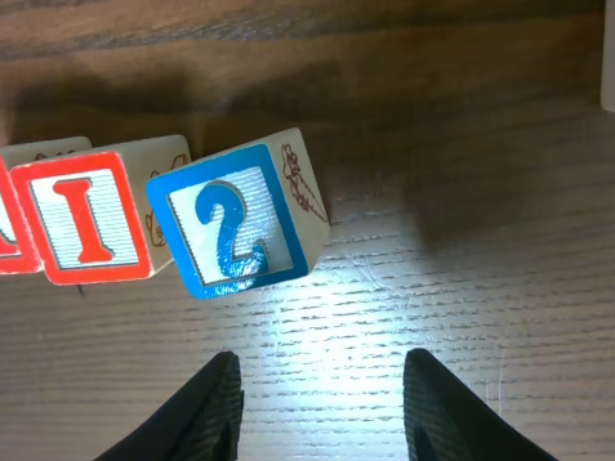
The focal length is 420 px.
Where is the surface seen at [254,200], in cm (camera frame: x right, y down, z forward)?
(-1.1, -0.6, 8.5)

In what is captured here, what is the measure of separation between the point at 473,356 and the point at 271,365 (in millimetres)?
62

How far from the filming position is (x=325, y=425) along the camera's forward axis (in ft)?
0.452

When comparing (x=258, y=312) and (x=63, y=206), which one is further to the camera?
(x=258, y=312)

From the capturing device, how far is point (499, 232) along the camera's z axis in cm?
10.7

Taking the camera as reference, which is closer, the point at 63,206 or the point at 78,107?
the point at 63,206

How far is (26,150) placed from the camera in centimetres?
10.1

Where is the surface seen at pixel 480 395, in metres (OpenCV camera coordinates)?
(0.052, 0.049, 0.123)

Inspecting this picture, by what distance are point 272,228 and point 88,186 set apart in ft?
0.137

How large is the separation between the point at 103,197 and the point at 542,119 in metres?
0.101

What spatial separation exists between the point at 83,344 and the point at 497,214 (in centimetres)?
14.1

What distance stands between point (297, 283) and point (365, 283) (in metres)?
0.020

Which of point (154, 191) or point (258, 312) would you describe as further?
point (258, 312)

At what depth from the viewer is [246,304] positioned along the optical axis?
129mm

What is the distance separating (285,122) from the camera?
0.109m

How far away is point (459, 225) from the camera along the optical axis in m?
0.108

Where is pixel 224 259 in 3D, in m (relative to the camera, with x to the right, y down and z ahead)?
(-0.018, 0.006, 0.090)

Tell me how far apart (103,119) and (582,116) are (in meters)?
0.124

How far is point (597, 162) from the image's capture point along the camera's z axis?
0.097 m

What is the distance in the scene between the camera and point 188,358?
0.140m

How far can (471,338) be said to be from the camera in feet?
0.386
